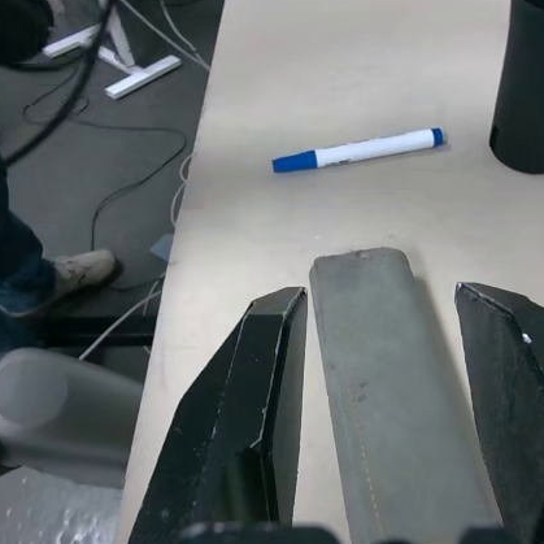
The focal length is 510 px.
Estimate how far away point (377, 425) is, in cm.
22.5
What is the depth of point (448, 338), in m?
0.269
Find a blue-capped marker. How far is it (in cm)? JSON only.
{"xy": [425, 139], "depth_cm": 35.1}
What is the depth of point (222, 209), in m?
0.338
